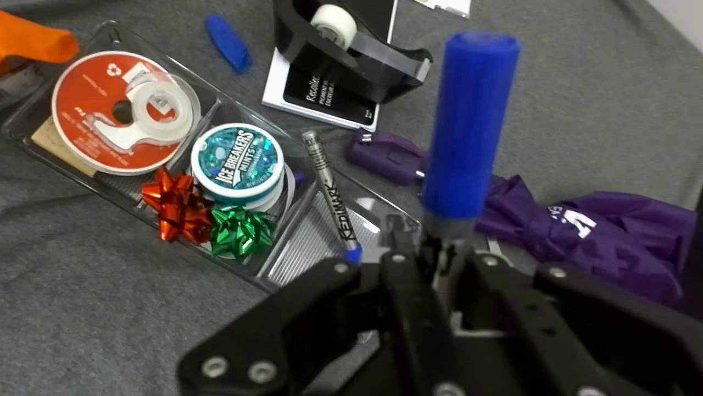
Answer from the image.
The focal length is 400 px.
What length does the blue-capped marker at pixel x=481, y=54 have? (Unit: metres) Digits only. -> 0.073
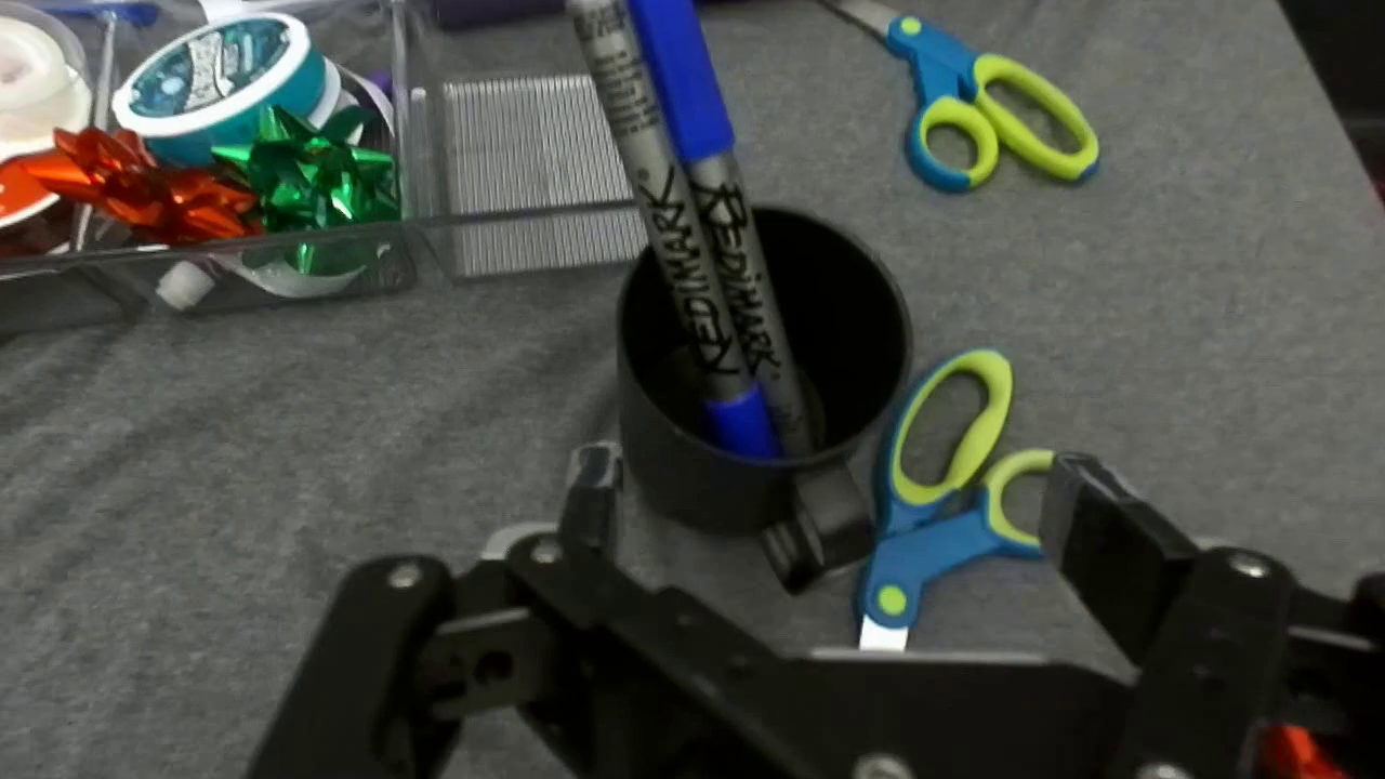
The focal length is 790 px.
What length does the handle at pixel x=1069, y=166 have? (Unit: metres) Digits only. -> 0.077
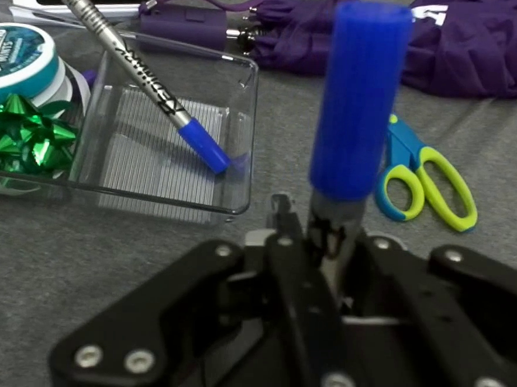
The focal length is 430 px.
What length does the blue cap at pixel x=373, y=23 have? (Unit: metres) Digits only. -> 0.054
